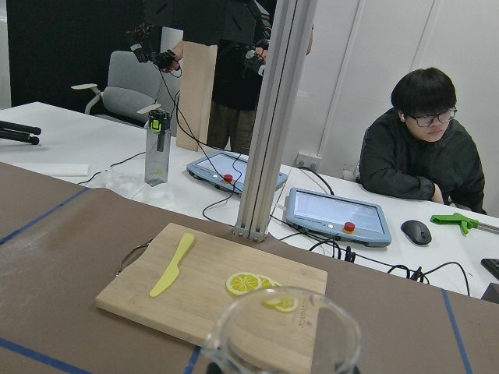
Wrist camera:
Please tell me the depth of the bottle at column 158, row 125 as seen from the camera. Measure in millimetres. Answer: about 1003mm
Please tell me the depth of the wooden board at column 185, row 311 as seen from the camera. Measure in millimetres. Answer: about 541mm
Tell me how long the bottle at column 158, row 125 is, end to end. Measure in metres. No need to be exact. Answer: about 0.22m
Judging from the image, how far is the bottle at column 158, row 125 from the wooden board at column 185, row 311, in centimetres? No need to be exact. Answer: about 61cm
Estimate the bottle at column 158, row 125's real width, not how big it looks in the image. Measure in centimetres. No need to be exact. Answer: about 7cm
